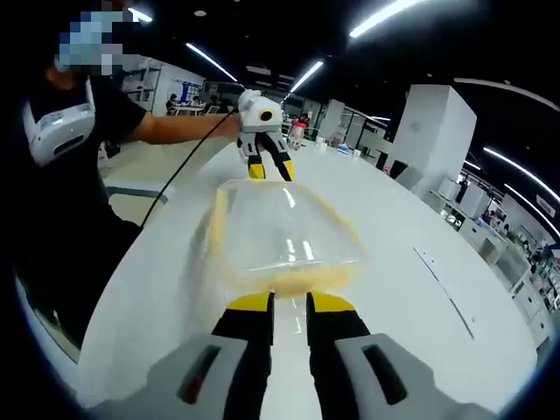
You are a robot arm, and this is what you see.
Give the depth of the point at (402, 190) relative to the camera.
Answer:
Around 1056 millimeters.
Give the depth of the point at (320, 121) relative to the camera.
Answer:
Around 5877 millimeters.
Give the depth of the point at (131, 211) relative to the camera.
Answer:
Around 1179 millimeters.
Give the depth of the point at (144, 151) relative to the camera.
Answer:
Around 2394 millimeters.
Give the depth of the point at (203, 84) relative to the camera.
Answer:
Around 4972 millimeters.
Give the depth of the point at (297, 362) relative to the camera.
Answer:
Around 133 millimeters.
